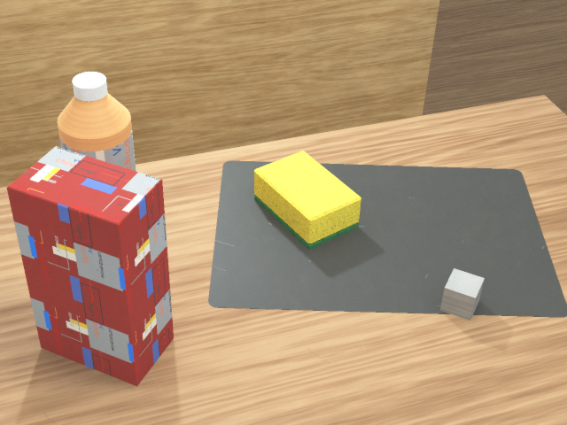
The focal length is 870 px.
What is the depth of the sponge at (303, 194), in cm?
86.1
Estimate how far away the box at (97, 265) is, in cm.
65.2
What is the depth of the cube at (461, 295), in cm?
76.6
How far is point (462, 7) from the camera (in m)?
3.015
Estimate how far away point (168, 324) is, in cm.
71.1
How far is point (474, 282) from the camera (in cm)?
75.4
